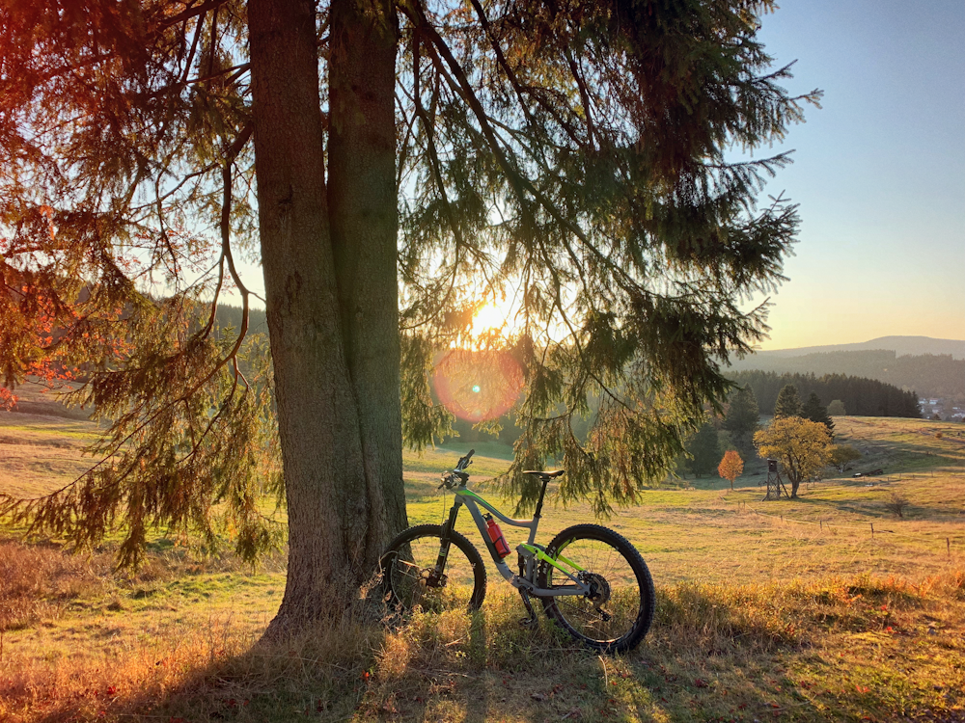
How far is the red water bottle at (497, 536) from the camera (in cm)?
401.6
